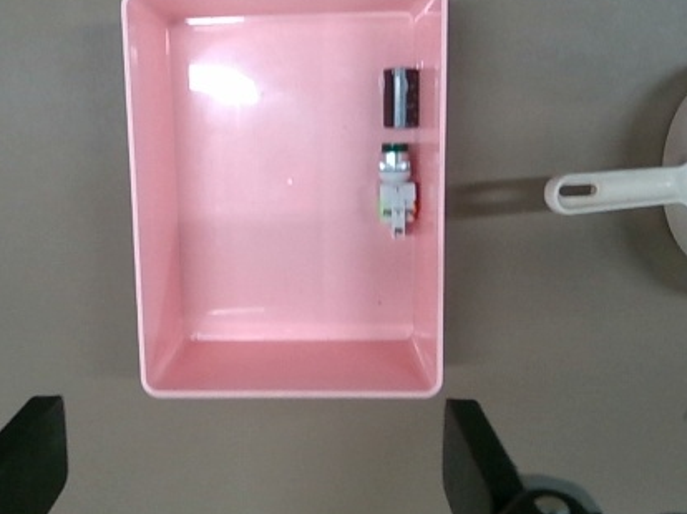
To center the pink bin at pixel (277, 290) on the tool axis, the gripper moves 0.3 inches left and 2.6 inches down.
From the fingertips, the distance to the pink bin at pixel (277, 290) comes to 17.4 inches.
